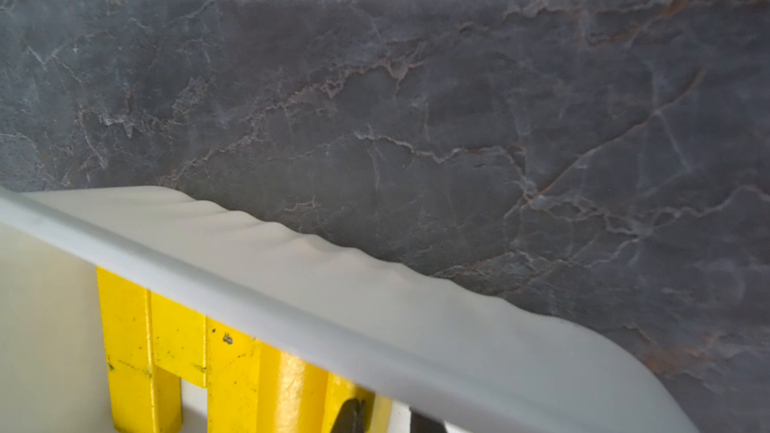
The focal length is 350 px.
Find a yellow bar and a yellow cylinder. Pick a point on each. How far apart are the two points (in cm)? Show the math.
Yellow bar: at (143, 388), depth ≈ 15.8 cm
Yellow cylinder: at (292, 381), depth ≈ 10.8 cm
Difference in the image plane ≈ 8.4 cm
Depth difference = 15.8 - 10.8 = 5.0 cm
Distance = √(difference in the image plane² + depth difference²) = √(8.4² + 5.0²) = 9.8 cm
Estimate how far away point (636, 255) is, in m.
0.095
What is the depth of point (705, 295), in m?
0.092
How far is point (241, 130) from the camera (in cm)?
13.2
